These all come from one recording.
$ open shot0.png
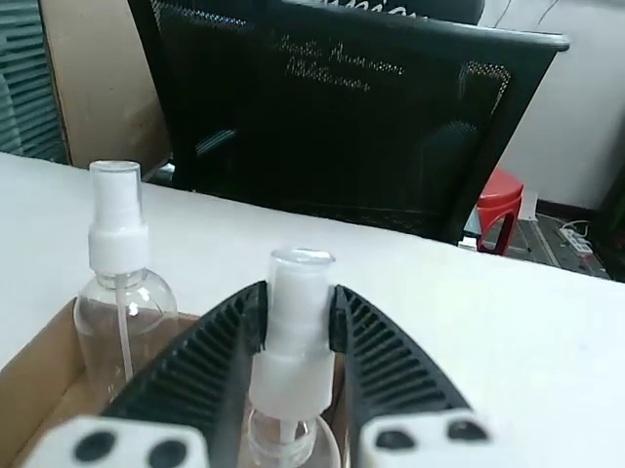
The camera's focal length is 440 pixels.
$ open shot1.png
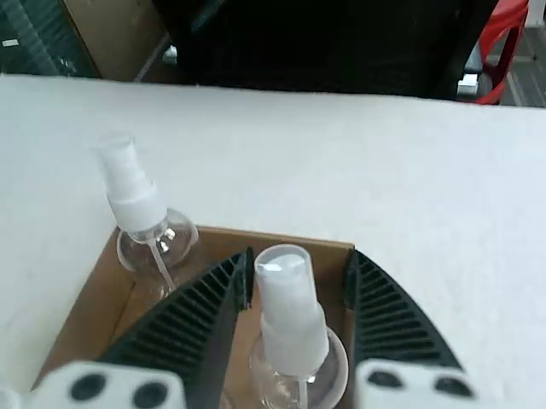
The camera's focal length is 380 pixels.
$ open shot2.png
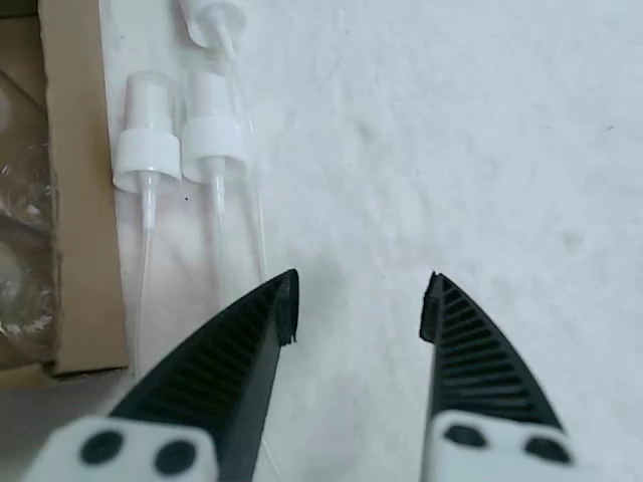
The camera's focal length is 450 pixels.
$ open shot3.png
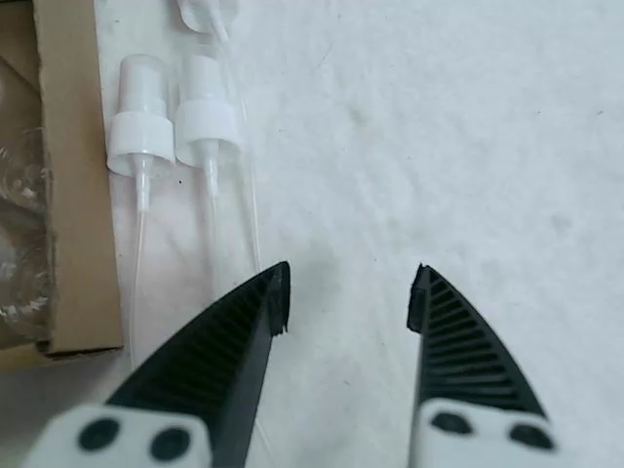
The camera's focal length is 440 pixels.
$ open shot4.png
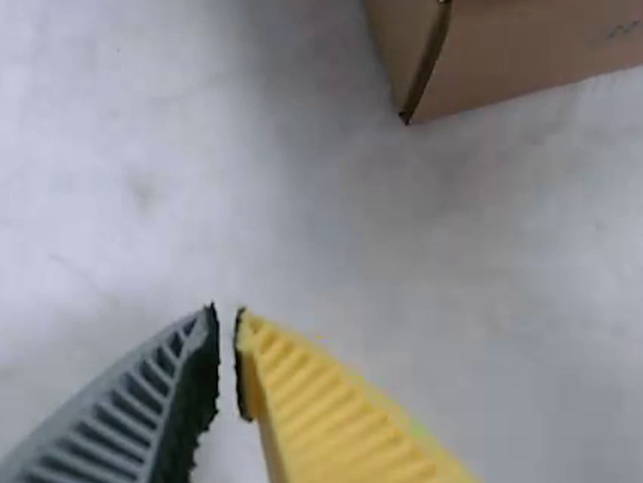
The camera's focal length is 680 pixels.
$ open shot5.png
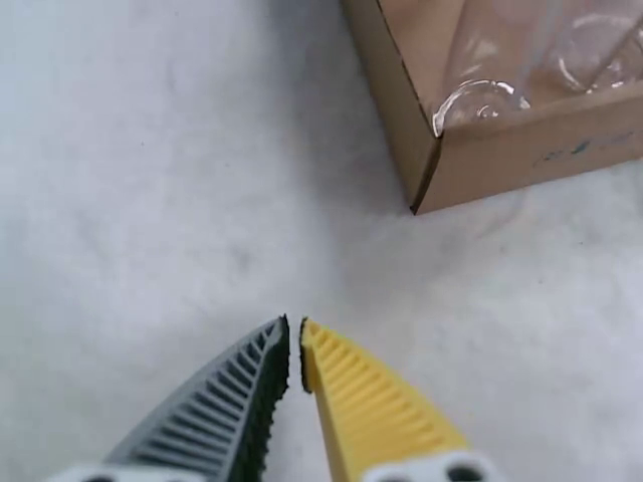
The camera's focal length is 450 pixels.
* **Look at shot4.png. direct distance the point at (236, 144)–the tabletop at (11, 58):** 0.068 meters
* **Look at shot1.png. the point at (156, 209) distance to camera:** 0.179 meters
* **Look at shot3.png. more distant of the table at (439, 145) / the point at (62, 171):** the table at (439, 145)
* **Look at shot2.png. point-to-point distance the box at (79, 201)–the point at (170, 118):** 0.051 meters
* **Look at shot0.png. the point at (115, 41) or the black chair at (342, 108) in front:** the black chair at (342, 108)
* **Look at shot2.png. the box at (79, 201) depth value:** 0.142 meters
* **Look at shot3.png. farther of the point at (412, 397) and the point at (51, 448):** the point at (412, 397)
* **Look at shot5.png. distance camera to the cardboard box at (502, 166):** 0.162 meters
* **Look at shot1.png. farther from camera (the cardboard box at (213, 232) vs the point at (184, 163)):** the point at (184, 163)
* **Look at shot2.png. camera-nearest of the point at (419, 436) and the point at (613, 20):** the point at (419, 436)
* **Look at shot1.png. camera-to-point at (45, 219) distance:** 0.330 meters
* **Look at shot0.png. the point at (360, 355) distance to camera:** 0.103 meters
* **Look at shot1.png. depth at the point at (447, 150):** 0.345 meters
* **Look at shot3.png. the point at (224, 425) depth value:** 0.080 meters
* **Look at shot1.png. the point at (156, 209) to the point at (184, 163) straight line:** 0.184 meters
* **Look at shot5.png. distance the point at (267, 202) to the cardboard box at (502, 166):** 0.091 meters
